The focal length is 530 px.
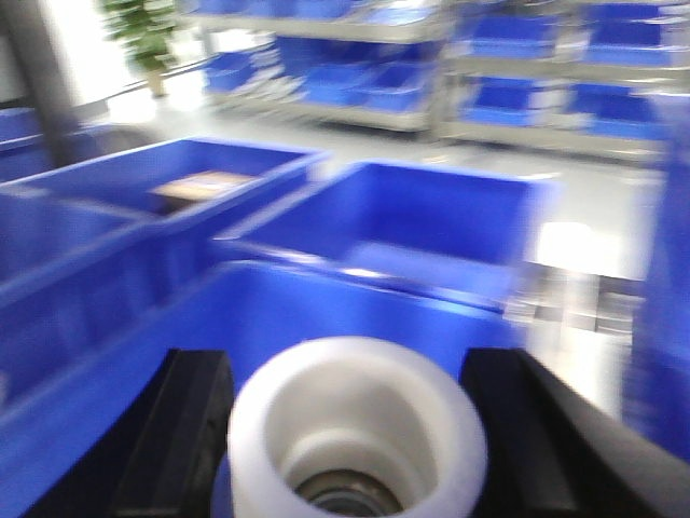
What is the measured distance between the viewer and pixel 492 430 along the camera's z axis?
9.3cm

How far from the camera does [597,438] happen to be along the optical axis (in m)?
0.081

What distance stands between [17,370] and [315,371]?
55.6 centimetres

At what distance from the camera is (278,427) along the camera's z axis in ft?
0.342

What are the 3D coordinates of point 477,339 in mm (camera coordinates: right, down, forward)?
(117, 86, 469)

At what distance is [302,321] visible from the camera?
56.5cm

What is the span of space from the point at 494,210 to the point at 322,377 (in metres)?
0.819

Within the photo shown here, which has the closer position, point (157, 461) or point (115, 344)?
point (157, 461)

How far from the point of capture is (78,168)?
90.1 cm

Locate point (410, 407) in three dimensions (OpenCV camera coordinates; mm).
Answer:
(13, 33, 108)

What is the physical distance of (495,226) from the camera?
888 mm

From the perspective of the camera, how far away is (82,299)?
0.606m

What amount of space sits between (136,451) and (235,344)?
1.676ft

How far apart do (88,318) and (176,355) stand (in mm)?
579

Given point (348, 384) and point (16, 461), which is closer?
point (348, 384)

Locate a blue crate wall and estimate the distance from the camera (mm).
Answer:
(129, 346), 436 mm

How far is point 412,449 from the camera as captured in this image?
0.109 meters

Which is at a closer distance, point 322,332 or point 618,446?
point 618,446

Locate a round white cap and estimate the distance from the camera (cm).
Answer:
(355,421), 11.3 cm
